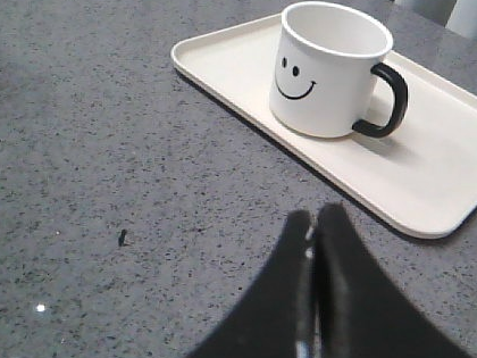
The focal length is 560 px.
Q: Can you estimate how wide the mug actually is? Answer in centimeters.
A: Roughly 10.5 centimeters.
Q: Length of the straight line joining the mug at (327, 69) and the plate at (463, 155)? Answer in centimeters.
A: About 15.9 centimeters, straight-line.
